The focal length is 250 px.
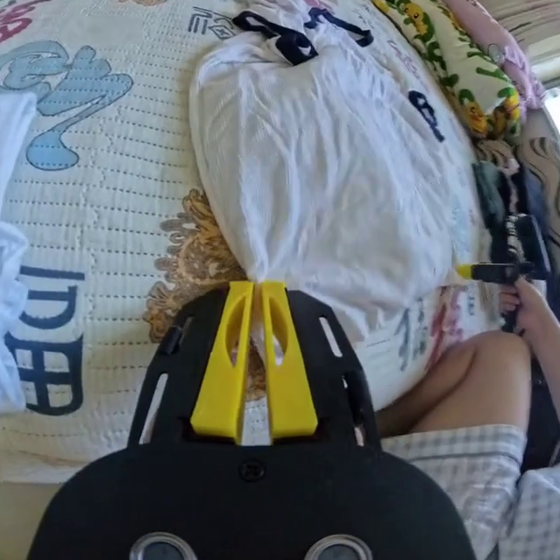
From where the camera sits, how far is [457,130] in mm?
764

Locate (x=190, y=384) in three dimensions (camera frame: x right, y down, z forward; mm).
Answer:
(-27, 33, 69)

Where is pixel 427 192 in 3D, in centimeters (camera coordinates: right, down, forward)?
(25.4, -14.7, 36.5)

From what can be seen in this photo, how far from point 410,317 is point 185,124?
330mm

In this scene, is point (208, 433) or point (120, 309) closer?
point (208, 433)

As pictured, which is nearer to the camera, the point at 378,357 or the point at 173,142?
the point at 173,142

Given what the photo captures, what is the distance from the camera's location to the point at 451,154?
54.7cm

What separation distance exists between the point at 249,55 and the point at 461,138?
3.405ft

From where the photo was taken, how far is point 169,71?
0.15 meters

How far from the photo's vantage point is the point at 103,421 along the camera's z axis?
4.28 inches

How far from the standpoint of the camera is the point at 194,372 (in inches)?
2.88

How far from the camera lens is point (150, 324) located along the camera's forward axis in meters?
0.14

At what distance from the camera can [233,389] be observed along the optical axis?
0.229 feet

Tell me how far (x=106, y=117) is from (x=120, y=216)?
8.3 centimetres

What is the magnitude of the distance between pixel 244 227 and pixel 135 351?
0.11 m

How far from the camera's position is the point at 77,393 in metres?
0.10

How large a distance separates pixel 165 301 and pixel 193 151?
11.6 cm

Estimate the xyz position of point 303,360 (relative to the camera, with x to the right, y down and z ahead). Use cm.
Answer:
(0.8, 2.7, 8.0)

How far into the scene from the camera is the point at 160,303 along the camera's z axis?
0.14 metres

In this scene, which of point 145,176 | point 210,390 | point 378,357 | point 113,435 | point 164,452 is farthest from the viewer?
point 378,357

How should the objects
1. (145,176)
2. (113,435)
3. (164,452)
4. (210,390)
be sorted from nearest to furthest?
(164,452), (210,390), (113,435), (145,176)

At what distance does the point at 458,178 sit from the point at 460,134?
50.5 cm
